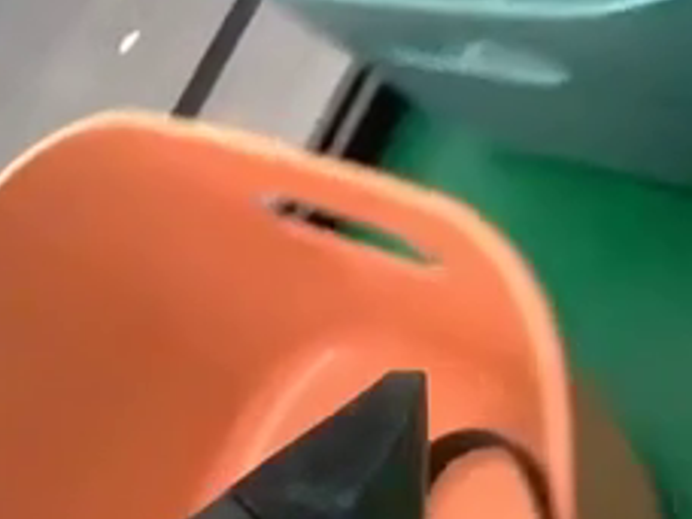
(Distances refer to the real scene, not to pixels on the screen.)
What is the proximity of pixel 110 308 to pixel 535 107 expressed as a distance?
0.136 m

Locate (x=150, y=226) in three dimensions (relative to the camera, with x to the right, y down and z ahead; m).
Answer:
(-0.052, -0.009, 0.280)

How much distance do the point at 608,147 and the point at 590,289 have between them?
0.160 ft

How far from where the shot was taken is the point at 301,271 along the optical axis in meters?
0.283

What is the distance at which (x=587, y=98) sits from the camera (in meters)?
0.230

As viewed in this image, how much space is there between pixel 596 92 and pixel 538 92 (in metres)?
0.019

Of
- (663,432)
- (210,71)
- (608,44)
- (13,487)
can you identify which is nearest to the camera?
(608,44)

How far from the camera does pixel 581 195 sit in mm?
308

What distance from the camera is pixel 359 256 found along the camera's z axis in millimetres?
248

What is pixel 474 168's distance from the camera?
33.6 cm

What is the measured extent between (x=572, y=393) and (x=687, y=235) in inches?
5.56

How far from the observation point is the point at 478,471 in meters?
0.286

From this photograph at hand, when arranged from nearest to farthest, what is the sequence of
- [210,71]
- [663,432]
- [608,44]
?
[608,44]
[663,432]
[210,71]

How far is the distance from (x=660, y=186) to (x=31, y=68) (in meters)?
2.036

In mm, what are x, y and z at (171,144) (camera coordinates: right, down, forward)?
(-40, -28, 241)

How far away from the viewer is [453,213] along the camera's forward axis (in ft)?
0.591

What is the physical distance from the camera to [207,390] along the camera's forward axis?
1.074ft

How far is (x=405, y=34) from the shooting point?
0.232m

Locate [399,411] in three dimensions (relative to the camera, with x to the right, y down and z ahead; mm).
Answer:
(5, 14, 89)

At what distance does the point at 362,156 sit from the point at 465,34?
0.148 m

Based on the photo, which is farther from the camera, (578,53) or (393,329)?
(393,329)

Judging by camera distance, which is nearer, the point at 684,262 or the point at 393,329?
the point at 684,262

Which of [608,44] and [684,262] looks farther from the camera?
[684,262]
